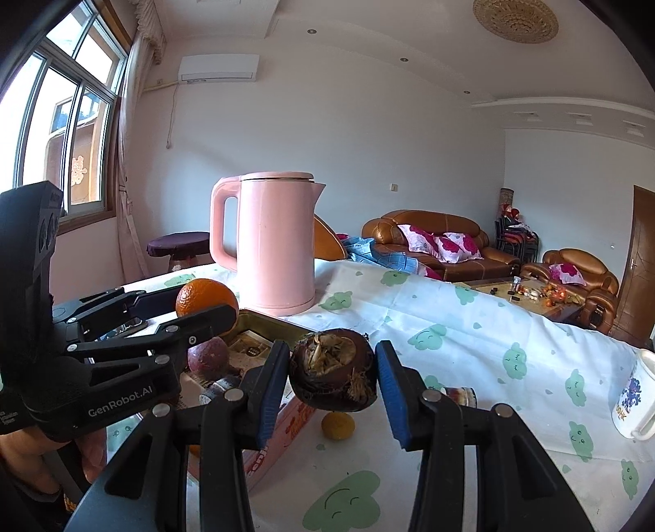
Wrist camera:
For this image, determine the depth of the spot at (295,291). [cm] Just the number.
40.7
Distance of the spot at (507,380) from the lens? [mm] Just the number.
252
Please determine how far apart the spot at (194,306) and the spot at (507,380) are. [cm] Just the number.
35.6
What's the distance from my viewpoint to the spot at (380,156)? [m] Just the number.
2.622
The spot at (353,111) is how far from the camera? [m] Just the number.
2.328
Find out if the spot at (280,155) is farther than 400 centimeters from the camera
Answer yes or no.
no
